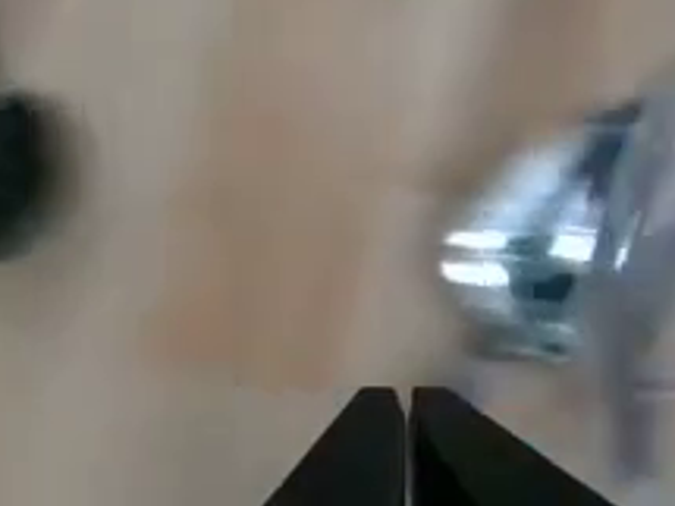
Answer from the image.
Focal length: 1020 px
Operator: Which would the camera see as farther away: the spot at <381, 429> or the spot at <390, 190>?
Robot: the spot at <390, 190>
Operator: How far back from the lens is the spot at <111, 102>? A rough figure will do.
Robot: 233 mm
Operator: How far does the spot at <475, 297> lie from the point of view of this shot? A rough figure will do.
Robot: 213 mm
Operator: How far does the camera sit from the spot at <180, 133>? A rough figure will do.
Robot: 230 mm
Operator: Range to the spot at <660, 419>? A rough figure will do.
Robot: 202 mm
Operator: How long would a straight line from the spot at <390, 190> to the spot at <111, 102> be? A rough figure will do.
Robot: 67 mm
